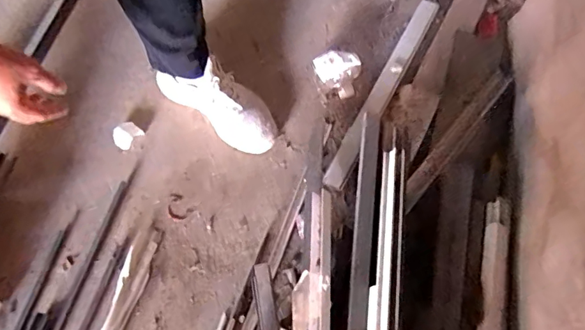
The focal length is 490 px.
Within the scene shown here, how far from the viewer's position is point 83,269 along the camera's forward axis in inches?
35.69

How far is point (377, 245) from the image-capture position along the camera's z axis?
0.761 metres

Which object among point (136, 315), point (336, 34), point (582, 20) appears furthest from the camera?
point (336, 34)

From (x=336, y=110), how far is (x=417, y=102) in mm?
168

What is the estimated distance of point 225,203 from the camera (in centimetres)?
95.8

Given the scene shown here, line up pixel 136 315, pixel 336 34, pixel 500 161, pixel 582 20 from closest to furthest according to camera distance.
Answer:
pixel 582 20 → pixel 136 315 → pixel 500 161 → pixel 336 34

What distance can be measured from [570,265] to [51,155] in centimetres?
94.6

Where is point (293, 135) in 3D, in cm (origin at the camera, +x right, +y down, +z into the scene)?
(0.2, -6.1, 100.8)

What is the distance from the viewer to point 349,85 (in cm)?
103.3

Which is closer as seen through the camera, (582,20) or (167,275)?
(582,20)

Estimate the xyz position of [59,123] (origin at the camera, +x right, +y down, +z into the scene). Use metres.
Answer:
(-0.492, -0.087, 1.031)

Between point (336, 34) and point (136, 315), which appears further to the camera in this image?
point (336, 34)

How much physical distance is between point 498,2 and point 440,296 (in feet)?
2.380

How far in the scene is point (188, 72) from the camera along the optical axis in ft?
3.003

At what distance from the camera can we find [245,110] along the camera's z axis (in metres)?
0.969

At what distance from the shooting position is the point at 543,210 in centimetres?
73.3

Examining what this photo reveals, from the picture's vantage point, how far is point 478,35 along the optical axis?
1083mm

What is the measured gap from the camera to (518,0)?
3.647 ft

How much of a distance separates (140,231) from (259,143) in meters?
0.284

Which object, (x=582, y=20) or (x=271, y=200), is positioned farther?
(x=271, y=200)

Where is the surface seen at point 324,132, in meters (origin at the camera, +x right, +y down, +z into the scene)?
(0.066, -0.066, 1.007)

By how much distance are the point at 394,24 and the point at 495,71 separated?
25.0 cm

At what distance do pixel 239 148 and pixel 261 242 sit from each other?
20.3cm
